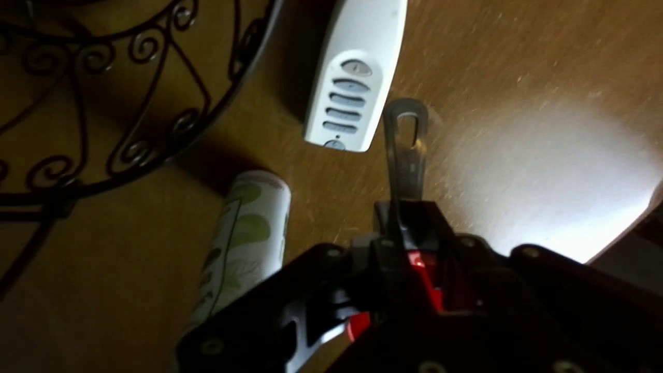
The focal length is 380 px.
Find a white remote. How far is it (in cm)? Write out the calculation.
Location: (366, 24)
Edges: (319, 61), (391, 80)
Size in pixels = sqrt((391 - 319)^2 + (80 - 61)^2) = 74 px
Real size ≈ 4.6 cm
Distance from the camera = focal length * real size / size in pixels = 380 * 4.6 / 74 = 23.6 cm
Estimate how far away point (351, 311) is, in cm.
12.4
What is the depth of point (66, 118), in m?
0.269
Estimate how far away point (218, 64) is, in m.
0.250
